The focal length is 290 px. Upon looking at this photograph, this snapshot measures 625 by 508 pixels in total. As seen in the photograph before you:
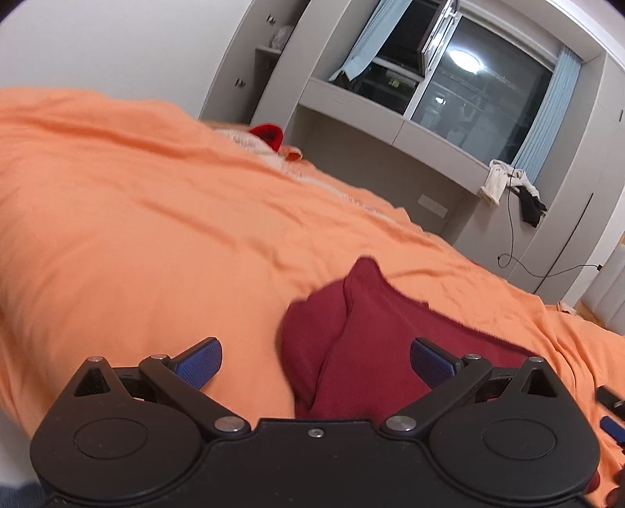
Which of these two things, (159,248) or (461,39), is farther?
(461,39)

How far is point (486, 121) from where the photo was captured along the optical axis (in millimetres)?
2121

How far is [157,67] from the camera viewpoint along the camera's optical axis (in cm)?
115.5

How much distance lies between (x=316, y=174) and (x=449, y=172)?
0.956 m

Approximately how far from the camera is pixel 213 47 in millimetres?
1382

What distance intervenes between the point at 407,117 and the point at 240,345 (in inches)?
99.85

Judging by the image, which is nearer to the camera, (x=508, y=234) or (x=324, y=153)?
(x=508, y=234)

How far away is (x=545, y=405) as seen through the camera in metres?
0.053

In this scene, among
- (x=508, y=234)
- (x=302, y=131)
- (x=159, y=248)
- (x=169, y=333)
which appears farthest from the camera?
(x=302, y=131)

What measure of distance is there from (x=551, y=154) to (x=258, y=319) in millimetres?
2563

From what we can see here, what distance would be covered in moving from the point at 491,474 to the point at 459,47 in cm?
306.5

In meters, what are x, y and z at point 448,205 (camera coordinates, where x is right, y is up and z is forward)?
(1.083, 0.517, 2.207)

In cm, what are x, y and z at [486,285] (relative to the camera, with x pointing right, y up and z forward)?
(43.4, -4.2, 65.8)

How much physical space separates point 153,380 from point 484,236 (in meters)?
2.008

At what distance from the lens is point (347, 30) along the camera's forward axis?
1.613 meters

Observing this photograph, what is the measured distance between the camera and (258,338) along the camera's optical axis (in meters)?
0.185

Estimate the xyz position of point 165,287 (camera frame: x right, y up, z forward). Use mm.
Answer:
(-101, -12, 175)

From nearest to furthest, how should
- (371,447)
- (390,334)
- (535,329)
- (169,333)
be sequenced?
(371,447)
(169,333)
(390,334)
(535,329)

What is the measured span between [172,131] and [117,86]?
111.7cm

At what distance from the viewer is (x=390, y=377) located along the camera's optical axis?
0.200 meters

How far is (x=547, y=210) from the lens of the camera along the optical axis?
1.510 m

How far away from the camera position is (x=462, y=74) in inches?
79.01

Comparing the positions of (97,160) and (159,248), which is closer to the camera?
(159,248)
